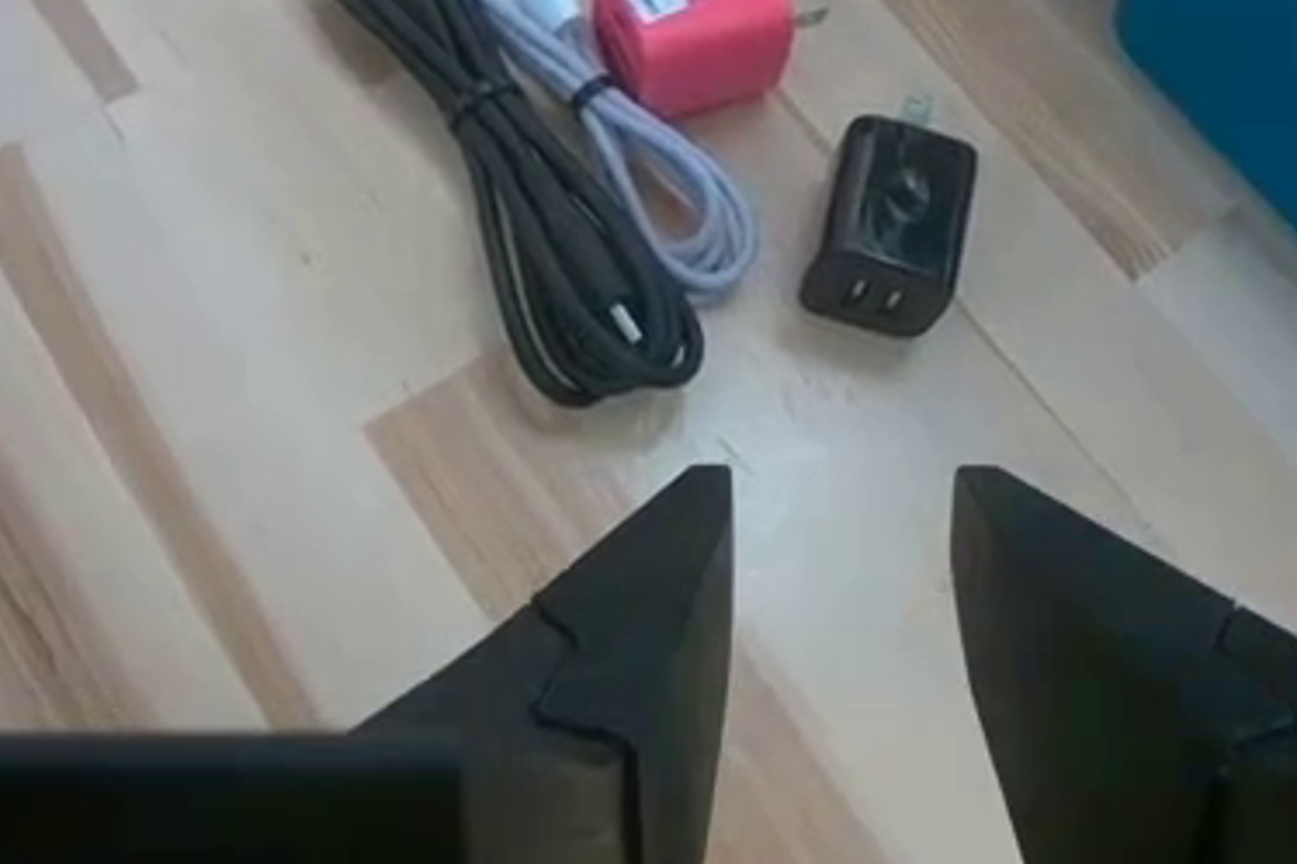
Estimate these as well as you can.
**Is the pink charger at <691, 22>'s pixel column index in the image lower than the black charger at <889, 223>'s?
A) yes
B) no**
A

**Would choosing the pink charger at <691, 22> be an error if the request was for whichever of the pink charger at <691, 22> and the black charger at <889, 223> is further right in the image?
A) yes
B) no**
A

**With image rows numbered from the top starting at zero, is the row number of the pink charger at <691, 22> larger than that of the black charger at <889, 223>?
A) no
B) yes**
A

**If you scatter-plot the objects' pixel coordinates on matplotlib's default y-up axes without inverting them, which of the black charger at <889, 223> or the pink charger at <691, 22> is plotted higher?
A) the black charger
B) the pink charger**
A

